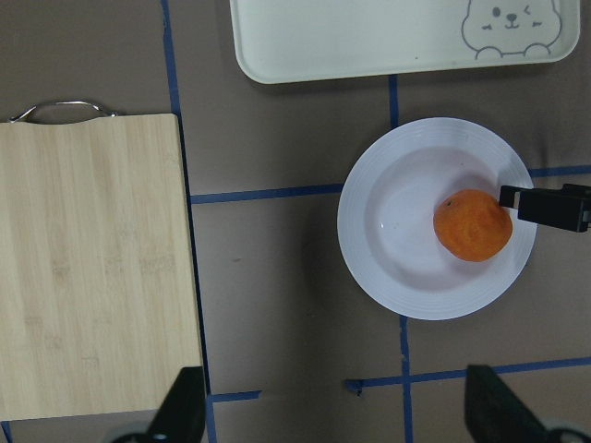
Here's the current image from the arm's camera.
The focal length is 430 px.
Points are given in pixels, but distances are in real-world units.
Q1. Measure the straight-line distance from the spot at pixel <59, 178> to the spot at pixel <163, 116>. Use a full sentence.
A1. As the crow flies, the spot at pixel <59, 178> to the spot at pixel <163, 116> is 5.1 in.

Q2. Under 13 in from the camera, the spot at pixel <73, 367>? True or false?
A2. False.

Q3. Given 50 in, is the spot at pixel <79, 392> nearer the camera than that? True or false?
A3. True.

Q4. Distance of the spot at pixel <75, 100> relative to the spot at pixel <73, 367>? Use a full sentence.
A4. From the spot at pixel <73, 367> to the spot at pixel <75, 100> it is 11.7 in.

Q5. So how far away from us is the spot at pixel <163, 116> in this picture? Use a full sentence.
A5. The spot at pixel <163, 116> is at a depth of 17.9 in.

